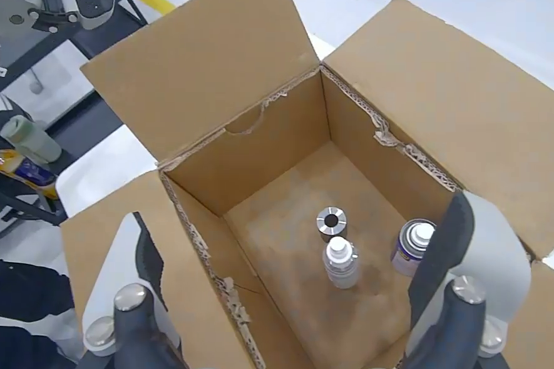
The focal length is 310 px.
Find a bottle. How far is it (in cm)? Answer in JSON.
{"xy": [341, 261], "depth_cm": 29.8}
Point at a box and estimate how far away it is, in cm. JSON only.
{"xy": [266, 152], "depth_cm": 42.4}
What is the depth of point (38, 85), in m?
1.348
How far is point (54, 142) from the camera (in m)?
0.781
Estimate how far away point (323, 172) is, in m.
0.476
